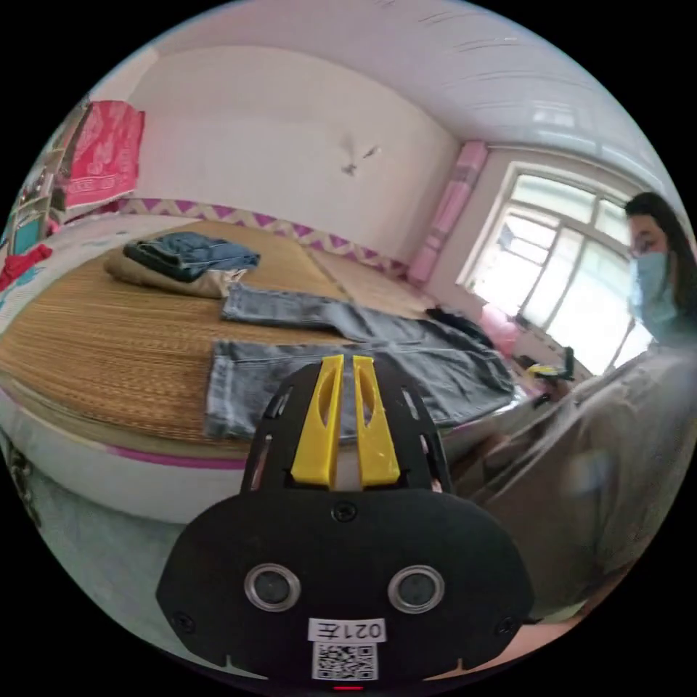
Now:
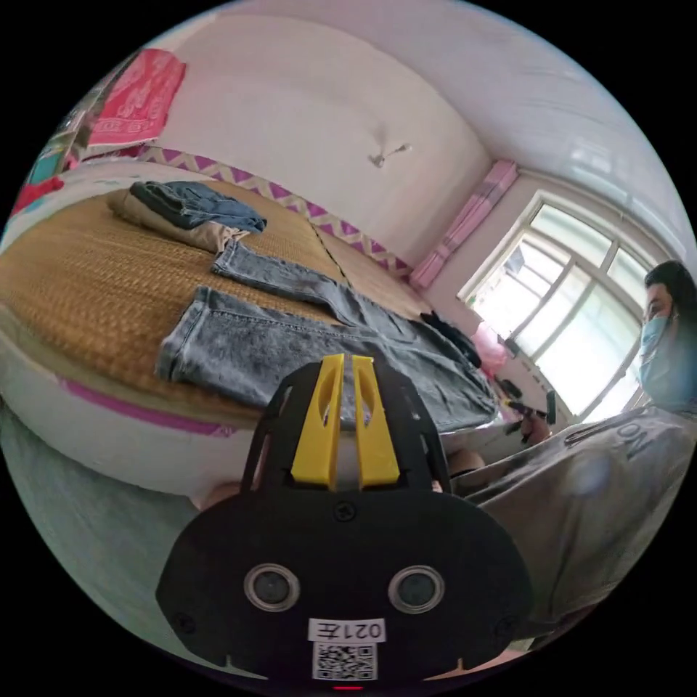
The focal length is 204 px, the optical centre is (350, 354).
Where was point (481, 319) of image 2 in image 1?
[484, 301]
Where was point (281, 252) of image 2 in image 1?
[280, 282]
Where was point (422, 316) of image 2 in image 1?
[427, 312]
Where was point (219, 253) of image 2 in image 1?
[224, 298]
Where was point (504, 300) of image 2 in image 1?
[503, 277]
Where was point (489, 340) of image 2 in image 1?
[498, 320]
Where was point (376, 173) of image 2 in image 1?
[351, 182]
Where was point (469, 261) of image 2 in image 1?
[461, 246]
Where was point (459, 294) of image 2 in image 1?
[458, 281]
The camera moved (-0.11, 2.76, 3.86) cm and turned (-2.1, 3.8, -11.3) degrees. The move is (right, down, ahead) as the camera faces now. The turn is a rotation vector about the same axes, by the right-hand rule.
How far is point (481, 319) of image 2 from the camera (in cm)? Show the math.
In image 1: (484, 301)
Lens distortion: too large to triangulate
Estimated depth ≈ 259.2 cm
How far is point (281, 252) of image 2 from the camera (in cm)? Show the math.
In image 1: (280, 282)
Lens distortion: too large to triangulate
Estimated depth ≈ 79.7 cm
